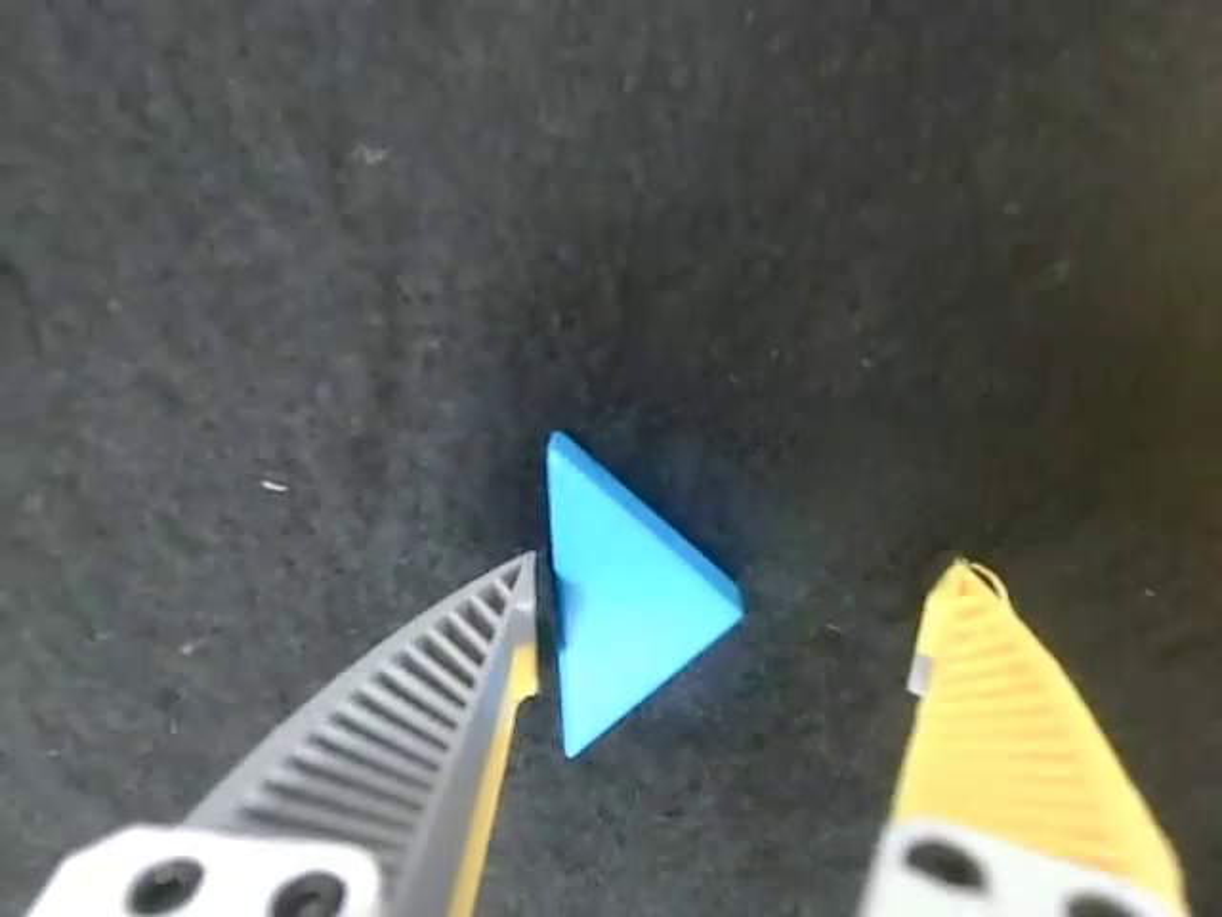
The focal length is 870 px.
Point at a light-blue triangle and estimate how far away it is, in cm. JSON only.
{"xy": [623, 602], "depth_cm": 11.4}
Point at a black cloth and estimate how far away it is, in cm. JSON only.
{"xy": [287, 230], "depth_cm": 10.0}
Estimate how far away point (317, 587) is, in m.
0.12
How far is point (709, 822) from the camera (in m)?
0.13
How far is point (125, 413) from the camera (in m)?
0.11
